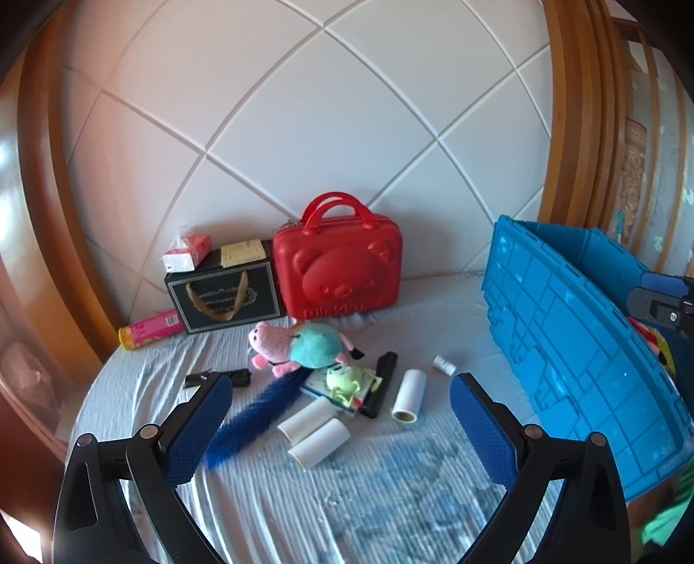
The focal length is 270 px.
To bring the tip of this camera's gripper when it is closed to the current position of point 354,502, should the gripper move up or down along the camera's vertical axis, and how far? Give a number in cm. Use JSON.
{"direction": "down", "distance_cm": 29.2}

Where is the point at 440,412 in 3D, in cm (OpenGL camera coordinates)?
(19.1, -22.6, -46.4)

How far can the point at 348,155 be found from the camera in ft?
1.978

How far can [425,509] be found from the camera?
1.025ft

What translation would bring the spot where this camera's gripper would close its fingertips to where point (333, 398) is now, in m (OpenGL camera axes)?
(-0.016, -0.149, -0.329)

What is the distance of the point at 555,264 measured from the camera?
333mm

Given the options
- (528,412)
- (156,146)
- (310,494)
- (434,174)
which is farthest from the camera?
(434,174)

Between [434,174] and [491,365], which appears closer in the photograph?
[491,365]

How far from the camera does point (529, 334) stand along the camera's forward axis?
0.401 m

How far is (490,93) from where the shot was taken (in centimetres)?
52.8

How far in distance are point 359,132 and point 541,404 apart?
2.341ft

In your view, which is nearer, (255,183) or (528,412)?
(528,412)

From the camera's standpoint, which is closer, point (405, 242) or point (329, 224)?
point (329, 224)

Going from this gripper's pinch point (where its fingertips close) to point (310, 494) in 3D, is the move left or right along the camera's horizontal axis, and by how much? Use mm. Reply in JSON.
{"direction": "left", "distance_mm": 52}

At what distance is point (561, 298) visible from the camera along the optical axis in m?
0.316

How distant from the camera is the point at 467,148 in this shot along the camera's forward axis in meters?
0.631

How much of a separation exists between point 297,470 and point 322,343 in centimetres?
23.9

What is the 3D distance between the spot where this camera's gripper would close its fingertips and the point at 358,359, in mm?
421

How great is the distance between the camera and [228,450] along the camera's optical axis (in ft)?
1.283

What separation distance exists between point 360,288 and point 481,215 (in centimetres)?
51.0

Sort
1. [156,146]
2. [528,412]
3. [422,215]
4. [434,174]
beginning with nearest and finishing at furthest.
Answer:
[528,412] → [156,146] → [434,174] → [422,215]

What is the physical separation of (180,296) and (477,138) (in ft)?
3.039

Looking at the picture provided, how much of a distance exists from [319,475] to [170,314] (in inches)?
21.79

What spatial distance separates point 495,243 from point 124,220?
0.955 m

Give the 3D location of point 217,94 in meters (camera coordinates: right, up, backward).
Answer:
(-0.294, 0.473, -0.441)

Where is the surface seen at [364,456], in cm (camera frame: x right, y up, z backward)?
(3.7, -27.6, -40.2)

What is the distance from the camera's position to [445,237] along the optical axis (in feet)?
2.602
